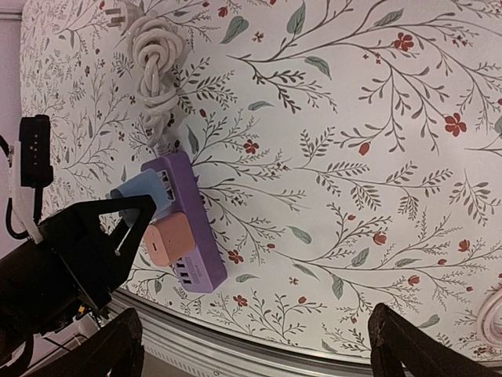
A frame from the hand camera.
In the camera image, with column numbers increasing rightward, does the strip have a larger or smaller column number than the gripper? Smaller.
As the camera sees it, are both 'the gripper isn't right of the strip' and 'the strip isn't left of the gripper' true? No.
